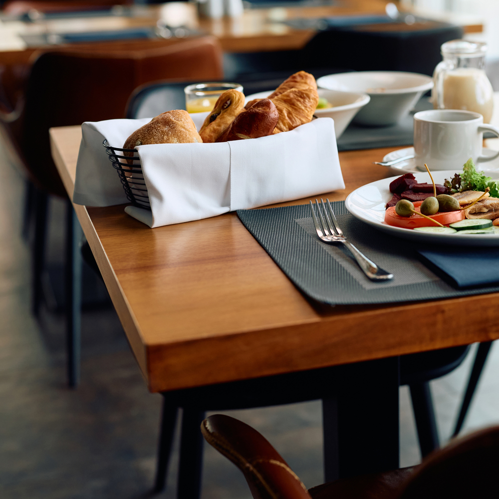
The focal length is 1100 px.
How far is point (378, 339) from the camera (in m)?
0.97
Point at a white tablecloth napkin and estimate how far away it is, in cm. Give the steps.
Position in the image: (210, 171)
Edges: (76, 176), (338, 164)
Span in the image = sqrt((338 - 76)**2 + (176 - 164)**2) = 262 px
Actual span ~ 28.3 cm
Distance = focal length * actual span / span in the image = 1100 * 28.3 / 262 = 118.8 cm
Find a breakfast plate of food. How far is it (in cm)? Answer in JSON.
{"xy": [476, 206], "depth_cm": 110.9}
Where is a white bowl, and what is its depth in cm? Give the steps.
Position in the image: (338, 109)
Edges: (248, 96), (360, 109)
Span in the image = sqrt((360 - 248)**2 + (109 - 96)**2) = 113 px
Actual span ~ 15.2 cm
Distance = focal length * actual span / span in the image = 1100 * 15.2 / 113 = 148.0 cm
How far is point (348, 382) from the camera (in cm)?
115.4
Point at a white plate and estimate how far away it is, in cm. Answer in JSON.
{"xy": [381, 193], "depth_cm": 120.7}
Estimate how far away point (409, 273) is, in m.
1.02
